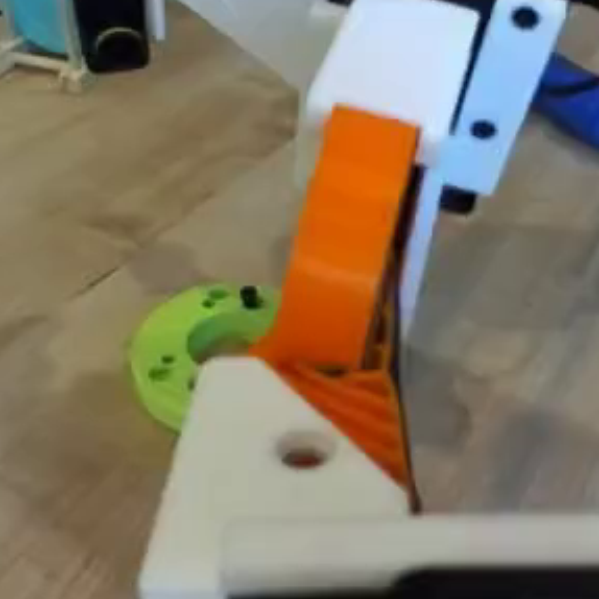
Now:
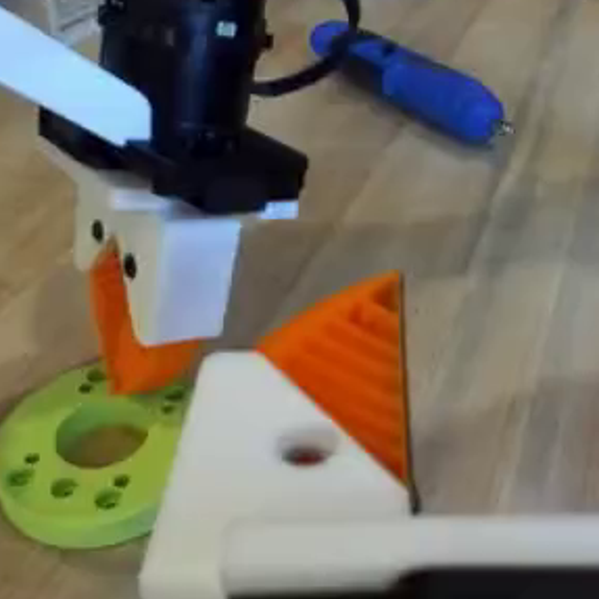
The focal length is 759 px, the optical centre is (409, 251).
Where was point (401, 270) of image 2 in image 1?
[517, 262]
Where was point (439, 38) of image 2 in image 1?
[578, 40]
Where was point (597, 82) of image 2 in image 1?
out of view
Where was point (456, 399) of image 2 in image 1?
[560, 394]
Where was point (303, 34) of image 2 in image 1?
hidden
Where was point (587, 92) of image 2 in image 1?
out of view
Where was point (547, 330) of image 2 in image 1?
out of view
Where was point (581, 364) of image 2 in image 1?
out of view
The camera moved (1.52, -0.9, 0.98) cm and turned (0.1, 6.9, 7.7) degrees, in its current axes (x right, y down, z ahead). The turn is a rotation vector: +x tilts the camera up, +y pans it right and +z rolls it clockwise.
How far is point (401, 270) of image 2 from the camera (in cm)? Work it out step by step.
Match in image 1: (517, 262)
Lens distortion: small
Corrected for the turn = (517, 262) rotated by (-0.1, -6.9, -7.7) degrees = (426, 255)
Parallax in x = 426 - 401 = 25 px
Pixels from centre = 426 - 409 = 17 px
Depth = (focal length * move right - pixels from centre * move ahead) / parallax = (759 * 1.52 - 17 * 0.98) / 25 = (1153.68 - 16.66) / 25 = 1137.02 / 25 = 45.5 cm
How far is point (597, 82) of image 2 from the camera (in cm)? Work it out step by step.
Match in image 1: out of view, so can't triangulate
Depth by eye ~ 68.6 cm
